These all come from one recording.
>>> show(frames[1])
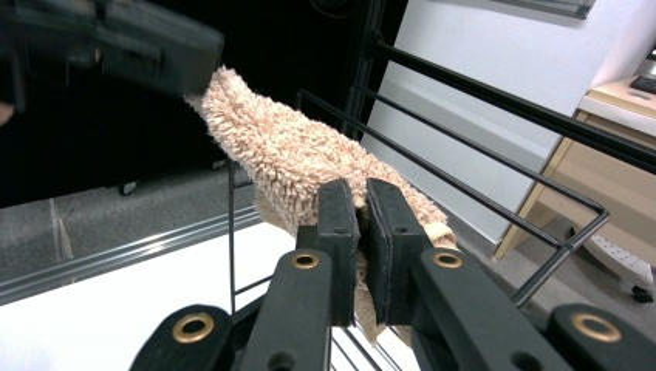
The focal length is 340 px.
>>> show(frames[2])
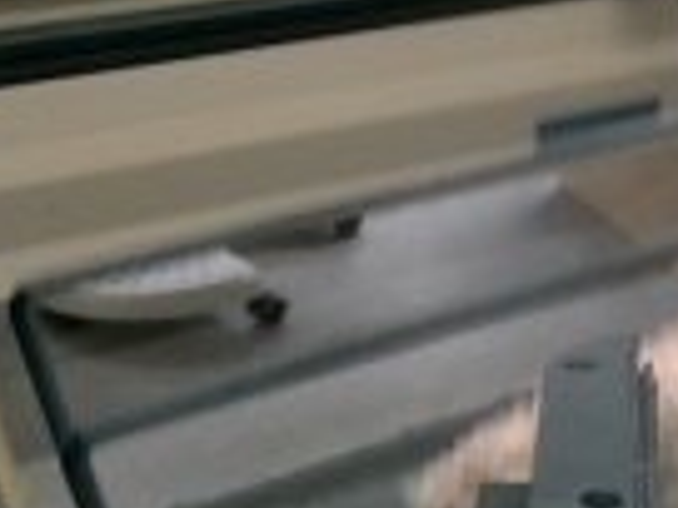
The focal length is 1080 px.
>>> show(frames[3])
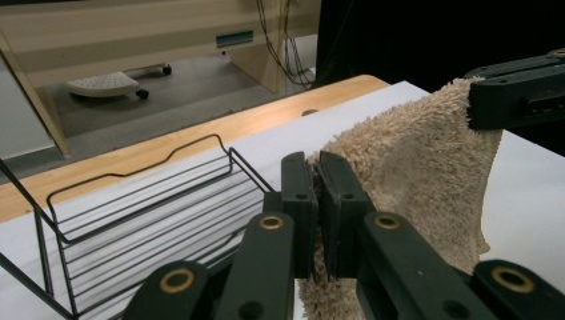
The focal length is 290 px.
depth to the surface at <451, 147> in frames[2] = 151.3 cm
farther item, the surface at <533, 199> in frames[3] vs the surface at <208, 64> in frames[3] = The surface at <208, 64> in frames[3]
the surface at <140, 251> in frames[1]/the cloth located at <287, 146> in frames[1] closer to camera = The cloth located at <287, 146> in frames[1]
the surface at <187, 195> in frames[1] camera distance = 153.0 cm
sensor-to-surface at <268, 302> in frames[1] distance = 5.8 cm
